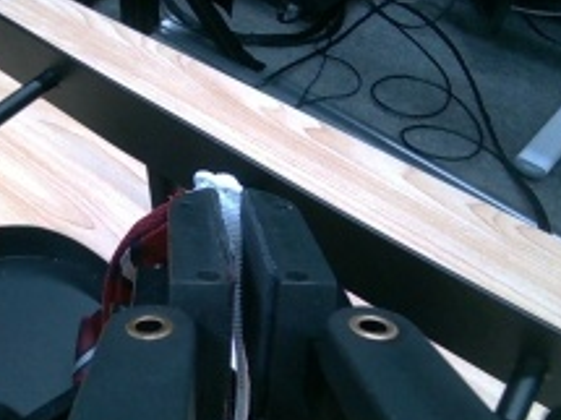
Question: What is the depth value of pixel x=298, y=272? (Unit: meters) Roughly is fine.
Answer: 0.08 m

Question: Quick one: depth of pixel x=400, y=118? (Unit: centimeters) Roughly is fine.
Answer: 144 cm

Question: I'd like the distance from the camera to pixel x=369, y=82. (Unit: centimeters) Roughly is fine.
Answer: 152 cm

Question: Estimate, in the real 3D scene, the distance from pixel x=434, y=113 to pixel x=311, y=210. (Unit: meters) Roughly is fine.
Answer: 1.42 m

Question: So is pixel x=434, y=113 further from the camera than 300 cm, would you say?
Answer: no

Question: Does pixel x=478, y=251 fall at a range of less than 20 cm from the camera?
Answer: no

